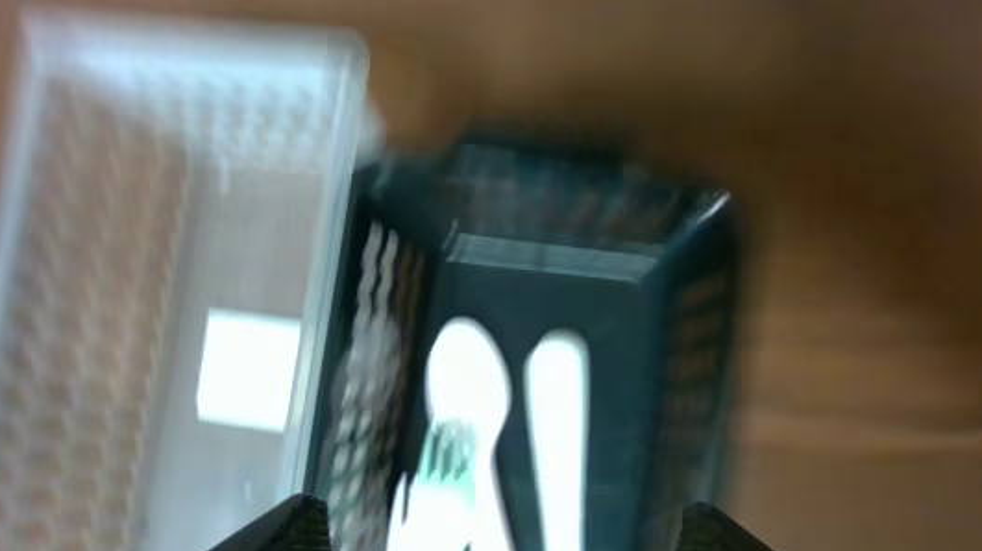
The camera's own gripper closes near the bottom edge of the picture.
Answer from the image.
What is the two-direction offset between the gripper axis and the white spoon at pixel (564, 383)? right 0.027 m, down 0.057 m
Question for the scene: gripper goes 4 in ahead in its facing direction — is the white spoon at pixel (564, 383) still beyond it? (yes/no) yes
